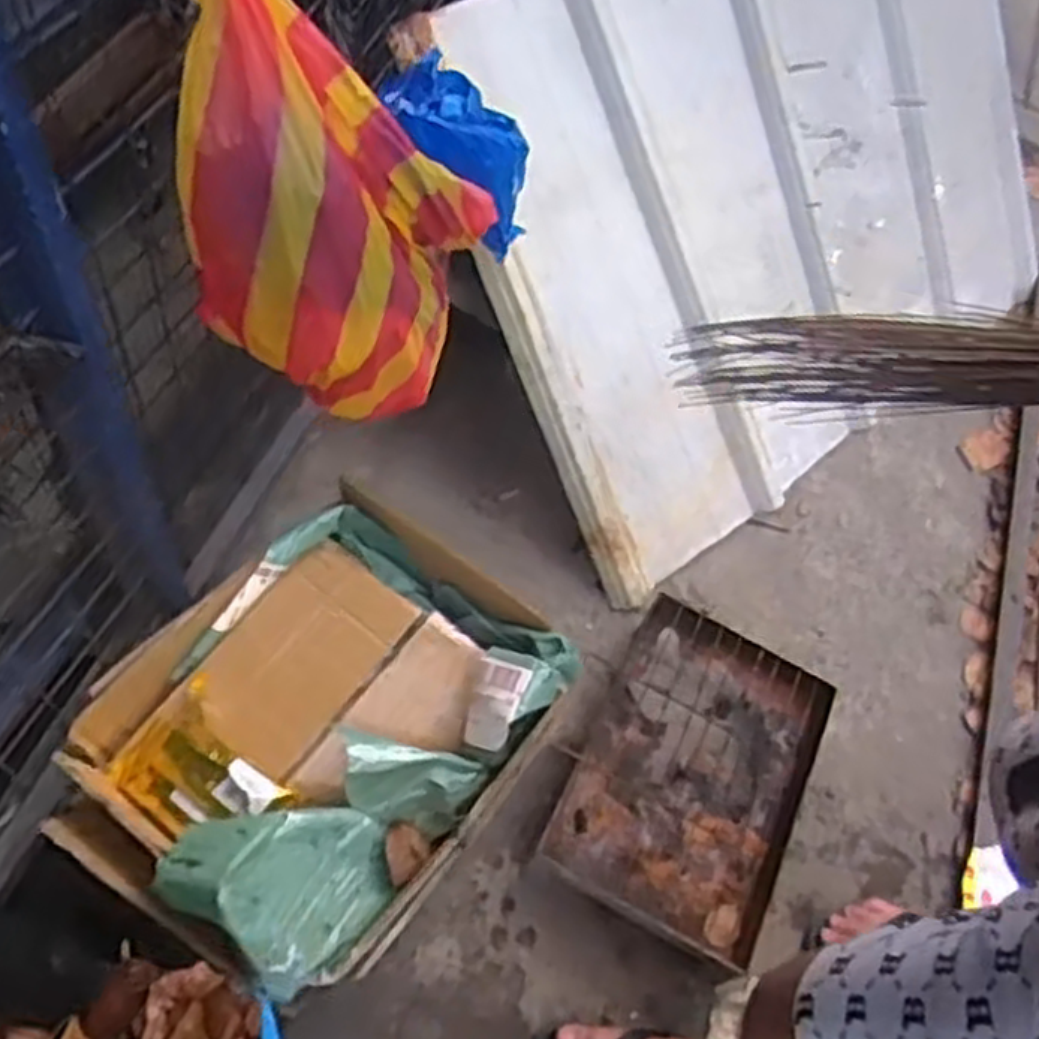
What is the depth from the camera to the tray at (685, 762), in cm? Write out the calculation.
Edge pixels: (765, 648), (634, 924)
Physical span across the line of sight ~ 35.8 cm
Span in the image = sqrt((765 - 634)**2 + (924 - 648)**2) = 306 px
Focal length ~ 1050 px
Depth = focal length * physical span / span in the image = 1050 * 35.8 / 306 = 122.8 cm
